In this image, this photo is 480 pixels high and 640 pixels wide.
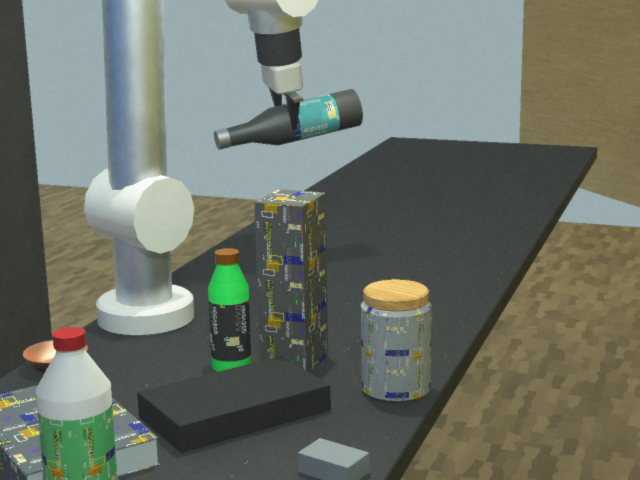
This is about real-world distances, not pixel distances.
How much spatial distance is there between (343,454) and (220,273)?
13.23 inches

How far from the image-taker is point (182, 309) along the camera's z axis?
5.045ft

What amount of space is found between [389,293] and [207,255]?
0.673 meters

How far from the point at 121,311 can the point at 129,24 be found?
0.386 m

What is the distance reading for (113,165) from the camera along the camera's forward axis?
149.3 centimetres

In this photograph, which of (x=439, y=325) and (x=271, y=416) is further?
(x=439, y=325)

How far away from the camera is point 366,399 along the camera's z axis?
4.278 feet

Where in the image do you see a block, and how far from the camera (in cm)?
[333,461], 110.5 cm

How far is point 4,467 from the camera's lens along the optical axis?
44.70 inches

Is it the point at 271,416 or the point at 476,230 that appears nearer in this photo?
the point at 271,416

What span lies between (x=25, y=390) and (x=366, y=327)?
0.398m

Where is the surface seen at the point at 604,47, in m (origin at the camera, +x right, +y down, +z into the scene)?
(1.536, -1.039, 5.973)

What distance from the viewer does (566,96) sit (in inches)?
249.22

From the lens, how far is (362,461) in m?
1.114

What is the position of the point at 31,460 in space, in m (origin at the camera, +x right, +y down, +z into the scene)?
(-0.287, 0.219, 1.100)

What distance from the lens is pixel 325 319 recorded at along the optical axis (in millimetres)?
1418

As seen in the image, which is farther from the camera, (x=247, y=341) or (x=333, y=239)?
(x=333, y=239)

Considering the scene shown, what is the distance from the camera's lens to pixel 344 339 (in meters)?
1.495

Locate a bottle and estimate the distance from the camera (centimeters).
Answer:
(75, 413), 100.9 centimeters
